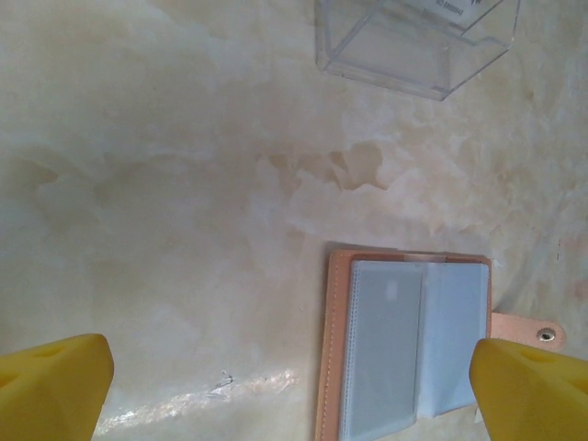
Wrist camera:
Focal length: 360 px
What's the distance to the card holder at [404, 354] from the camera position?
207mm

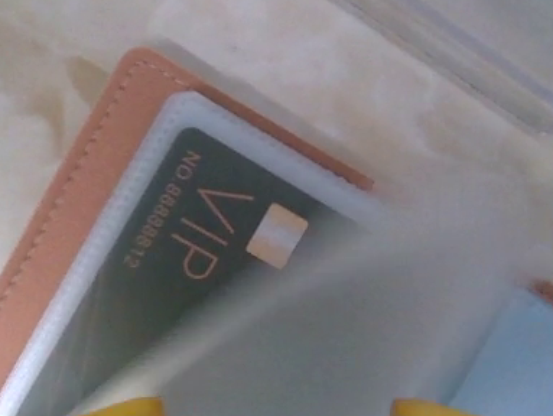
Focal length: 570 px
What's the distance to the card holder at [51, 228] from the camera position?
118mm

